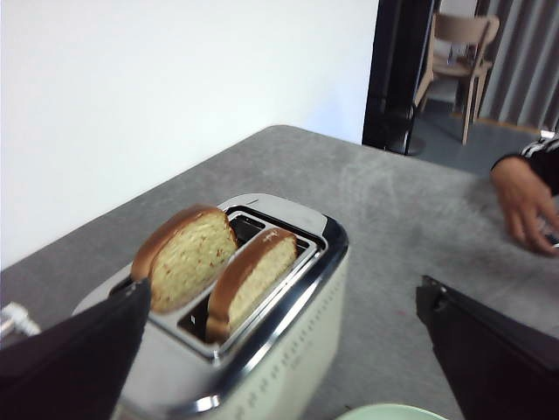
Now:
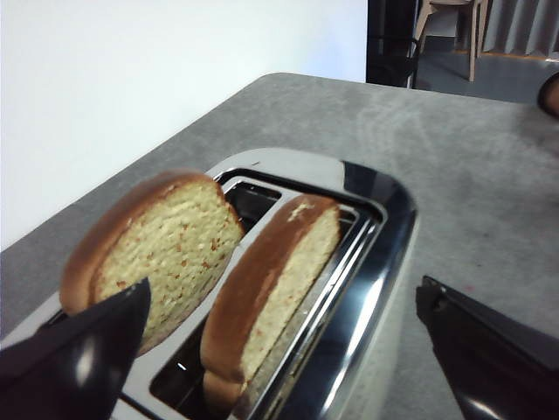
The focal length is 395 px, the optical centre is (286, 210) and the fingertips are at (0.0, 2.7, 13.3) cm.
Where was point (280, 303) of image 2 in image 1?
[253, 285]
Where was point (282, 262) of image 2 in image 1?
[256, 261]
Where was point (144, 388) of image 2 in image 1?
[174, 324]
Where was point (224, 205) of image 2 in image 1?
[228, 228]
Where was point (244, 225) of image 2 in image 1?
[238, 243]
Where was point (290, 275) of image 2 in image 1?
[260, 270]
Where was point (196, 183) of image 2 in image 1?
[214, 213]
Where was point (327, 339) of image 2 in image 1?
[276, 312]
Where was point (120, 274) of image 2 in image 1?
[166, 261]
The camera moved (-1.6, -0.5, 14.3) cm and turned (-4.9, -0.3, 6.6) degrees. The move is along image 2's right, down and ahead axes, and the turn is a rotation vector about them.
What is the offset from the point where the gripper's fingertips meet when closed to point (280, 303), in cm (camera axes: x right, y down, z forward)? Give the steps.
Same point in image 1: (253, 285)
Lens distortion: small
Without the rotation = (253, 285) rotated by (4.9, 0.3, -6.6) degrees = (262, 254)
Parallax in y = 254 - 303 = -49 px
Pixels from centre = 254 - 210 = 44 px
Depth = (focal length * move down - pixels from centre * move ahead) / parallax = (395 * (-0.5) - 44 * 14.3) / (-49) = (-197.5 - 629.2) / (-49) = -826.7 / (-49) = 16.9 cm
Right of the camera = (x - centre x) * depth / focal length = (280 - 286) * 16.9 / 395 = -0.3 cm
Down from the camera = (y - centre y) * depth / focal length = (303 - 210) * 16.9 / 395 = 4.0 cm
Offset = (right, down, depth) - fingertips = (-0.3, 4.0, 16.9) - (0.0, 2.7, 13.3) = (-0.3, 1.3, 3.6) cm
Between the fingers? no
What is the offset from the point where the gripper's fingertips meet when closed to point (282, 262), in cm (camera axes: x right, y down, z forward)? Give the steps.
Same point in image 1: (256, 261)
Lens distortion: small
Without the rotation = (256, 261) rotated by (4.9, 0.3, -6.6) degrees = (262, 230)
Parallax in y = 230 - 262 = -32 px
Pixels from centre = 230 - 210 = 20 px
Depth = (focal length * move down - pixels from centre * move ahead) / parallax = (395 * (-0.5) - 20 * 14.3) / (-32) = (-197.5 - 286) / (-32) = -483.5 / (-32) = 15.1 cm
Right of the camera = (x - centre x) * depth / focal length = (282 - 286) * 15.1 / 395 = -0.2 cm
Down from the camera = (y - centre y) * depth / focal length = (262 - 210) * 15.1 / 395 = 2.0 cm
Offset = (right, down, depth) - fingertips = (-0.2, 2.0, 15.1) - (0.0, 2.7, 13.3) = (-0.2, -0.7, 1.8) cm
Between the fingers? no
